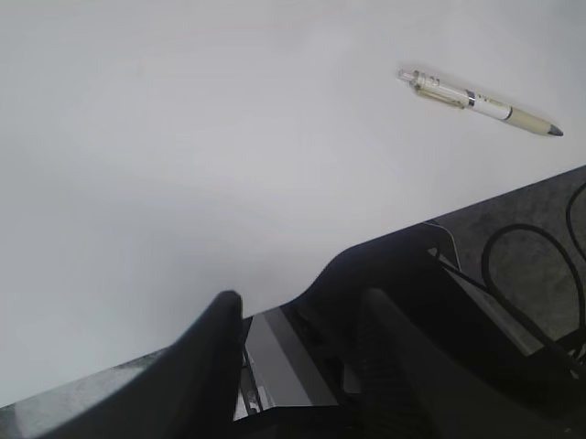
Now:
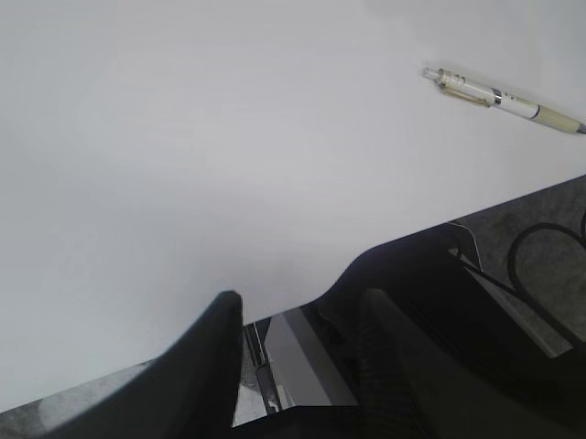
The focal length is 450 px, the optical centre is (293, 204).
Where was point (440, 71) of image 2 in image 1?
[415, 73]
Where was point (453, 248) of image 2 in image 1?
[432, 248]
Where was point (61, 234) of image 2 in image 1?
[36, 235]
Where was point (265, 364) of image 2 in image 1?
[246, 365]
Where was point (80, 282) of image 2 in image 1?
[55, 283]
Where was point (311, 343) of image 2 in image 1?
[292, 344]
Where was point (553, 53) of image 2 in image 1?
[525, 56]
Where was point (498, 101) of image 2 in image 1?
[472, 103]
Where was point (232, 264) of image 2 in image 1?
[210, 265]
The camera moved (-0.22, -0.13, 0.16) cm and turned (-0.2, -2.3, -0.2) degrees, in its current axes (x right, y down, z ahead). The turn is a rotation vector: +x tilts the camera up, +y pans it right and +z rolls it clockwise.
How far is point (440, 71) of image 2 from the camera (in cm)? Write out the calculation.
Same point in image 1: (415, 73)
Lens distortion: small
Without the rotation = (415, 73) rotated by (0.2, 2.3, 0.2) degrees = (435, 70)
Disparity in x = 435 − 440 = -5 px, too small to triangulate
Depth by eye ≈ 33.5 cm
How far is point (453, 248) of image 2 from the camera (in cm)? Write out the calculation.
Same point in image 1: (432, 248)
Lens distortion: small
Without the rotation = (432, 248) rotated by (0.2, 2.3, 0.2) degrees = (452, 248)
Disparity in x = 452 − 453 = -1 px, too small to triangulate
Depth by eye ≈ 105.4 cm
